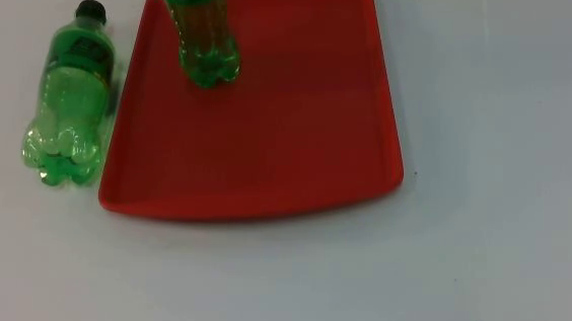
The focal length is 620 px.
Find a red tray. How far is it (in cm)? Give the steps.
Pixel: (291, 139)
Endpoints: (123, 97), (387, 79)
Size in the image = √((387 - 123)² + (97 - 79)²) = 265 px
Physical size ≈ 25.5 cm
Depth = focal length × physical size / size in the image = 620 × 25.5 / 265 = 59.7 cm
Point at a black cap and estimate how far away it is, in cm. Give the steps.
Pixel: (91, 9)
Endpoints: (78, 6), (104, 13)
Size in the image = √((104 - 78)² + (13 - 6)²) = 27 px
Physical size ≈ 2.7 cm
Depth = focal length × physical size / size in the image = 620 × 2.7 / 27 = 62.0 cm
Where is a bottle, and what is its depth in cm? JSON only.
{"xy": [62, 144], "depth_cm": 51.4}
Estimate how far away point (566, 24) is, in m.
0.652
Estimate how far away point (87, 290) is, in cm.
46.9
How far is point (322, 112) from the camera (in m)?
0.580
